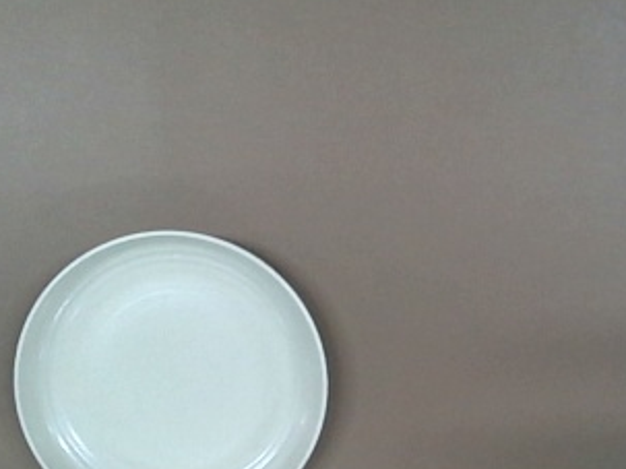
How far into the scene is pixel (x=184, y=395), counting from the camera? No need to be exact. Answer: About 53 cm.
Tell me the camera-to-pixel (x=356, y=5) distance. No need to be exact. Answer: About 51 cm.
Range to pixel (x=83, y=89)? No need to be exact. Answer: About 52 cm.
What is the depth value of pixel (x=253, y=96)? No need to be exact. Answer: About 52 cm.
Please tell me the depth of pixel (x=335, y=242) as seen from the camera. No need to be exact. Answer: About 52 cm.
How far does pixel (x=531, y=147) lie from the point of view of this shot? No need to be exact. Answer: About 51 cm.
